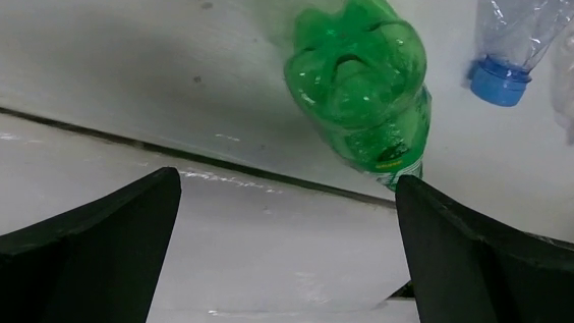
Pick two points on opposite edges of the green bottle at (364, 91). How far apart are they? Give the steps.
Real size ≈ 5.4 cm
Edges: (313, 118), (425, 61)
Size in pixels = √((425 - 313)² + (118 - 61)²) = 126 px
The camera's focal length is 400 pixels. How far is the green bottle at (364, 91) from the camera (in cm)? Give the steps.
Depth = focal length × real size / size in pixels = 400 × 5.4 / 126 = 17.1 cm
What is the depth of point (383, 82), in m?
0.161
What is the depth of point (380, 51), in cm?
16.0
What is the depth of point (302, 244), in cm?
31.8
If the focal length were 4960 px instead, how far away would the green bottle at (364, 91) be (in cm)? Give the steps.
Depth = focal length × real size / size in pixels = 4960 × 5.4 / 126 = 212.6 cm
